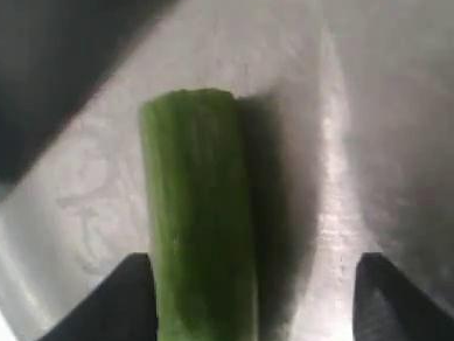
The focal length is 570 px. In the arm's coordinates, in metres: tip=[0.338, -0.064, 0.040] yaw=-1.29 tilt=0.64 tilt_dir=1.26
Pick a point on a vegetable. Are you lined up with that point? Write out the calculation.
Vegetable: pixel (200, 275)
Going straight down, the gripper lands at: (311, 268)
Offset right in the picture: about -0.015 m
Offset up in the picture: about 0.002 m
Picture right, in the arm's axes = (cos(yaw), sin(yaw)) = (cos(-1.29), sin(-1.29)) = (0.277, -0.961)
Picture up, in the arm's axes = (-sin(yaw), cos(yaw)) = (0.961, 0.277)
Move = offset right * picture right + offset up * picture up = -0.015 * (0.277, -0.961) + 0.002 * (0.961, 0.277) = (-0.002, 0.015) m
New position = tip + move = (0.338, -0.064) + (-0.002, 0.015) = (0.336, -0.049) m
Length of the move = sqrt((-0.002)^2 + 0.015^2) = 0.015 m
Lined up (within 0.02 m)? 0.015 < 0.02, so yes
